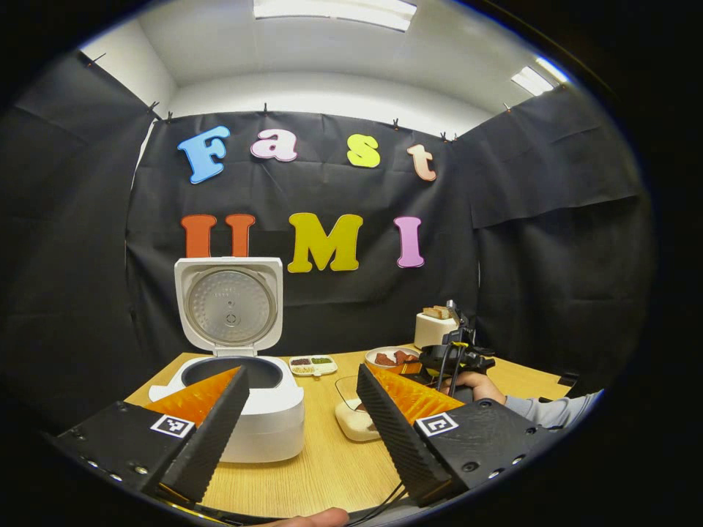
Operator: Depth to pixel (284, 343), please. Answer in millimetres. Tell me briefly.
Robot: 976 millimetres, roughly.
Operator: Depth to pixel (321, 295), please. Answer in millimetres. Tell me briefly.
Robot: 1062 millimetres, roughly.
Operator: Depth to pixel (248, 333), please. Answer in millimetres. Tell me briefly.
Robot: 458 millimetres, roughly.
Operator: Depth to pixel (285, 266), please. Answer in millimetres. Tell me briefly.
Robot: 997 millimetres, roughly.
Operator: Depth to pixel (323, 299), please. Answer in millimetres. Tell me briefly.
Robot: 1066 millimetres, roughly.
Operator: Depth to pixel (296, 245), please. Answer in millimetres. Tell me briefly.
Robot: 1018 millimetres, roughly.
Operator: Estimate the distance from the camera to pixel (396, 295). Answer in millimetres. Answer in a sentence.
Robot: It's about 1217 millimetres away.
Operator: How far does pixel (323, 299) sit from pixel (284, 343)? Answer in millimetres. Tell me briefly.
Robot: About 295 millimetres apart.
